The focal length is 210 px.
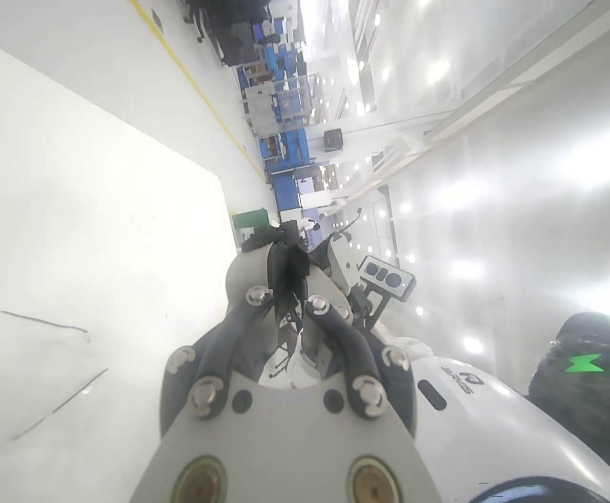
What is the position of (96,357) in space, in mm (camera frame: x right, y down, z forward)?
(-261, 142, 282)

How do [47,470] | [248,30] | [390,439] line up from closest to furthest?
[390,439] → [47,470] → [248,30]

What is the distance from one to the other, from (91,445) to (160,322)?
0.593 feet

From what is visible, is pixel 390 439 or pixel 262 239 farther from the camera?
pixel 262 239

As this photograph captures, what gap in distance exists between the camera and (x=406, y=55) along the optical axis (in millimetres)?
4559

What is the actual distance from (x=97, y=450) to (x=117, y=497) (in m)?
0.075

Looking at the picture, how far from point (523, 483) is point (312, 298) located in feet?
1.315

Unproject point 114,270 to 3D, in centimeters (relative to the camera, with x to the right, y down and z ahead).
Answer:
(-28.1, 3.2, 33.4)

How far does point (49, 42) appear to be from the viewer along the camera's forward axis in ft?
3.084

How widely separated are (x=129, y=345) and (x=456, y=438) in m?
0.513

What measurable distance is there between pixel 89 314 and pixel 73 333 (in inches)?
1.17

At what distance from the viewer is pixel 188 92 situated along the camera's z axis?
7.473ft

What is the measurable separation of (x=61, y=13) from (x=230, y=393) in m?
1.865

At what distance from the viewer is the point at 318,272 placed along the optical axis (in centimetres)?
11.7

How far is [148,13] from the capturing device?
5.787 feet

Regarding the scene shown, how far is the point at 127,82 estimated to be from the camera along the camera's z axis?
1.385m

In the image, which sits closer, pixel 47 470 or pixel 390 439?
pixel 390 439

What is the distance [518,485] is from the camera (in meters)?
0.252

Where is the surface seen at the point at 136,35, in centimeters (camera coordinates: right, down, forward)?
(-115.3, -157.0, 156.0)

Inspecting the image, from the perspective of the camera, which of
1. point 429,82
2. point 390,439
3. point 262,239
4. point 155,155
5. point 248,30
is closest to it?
point 390,439

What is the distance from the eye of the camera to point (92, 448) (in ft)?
0.845

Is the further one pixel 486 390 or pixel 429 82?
pixel 429 82

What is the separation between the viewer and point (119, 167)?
0.384m
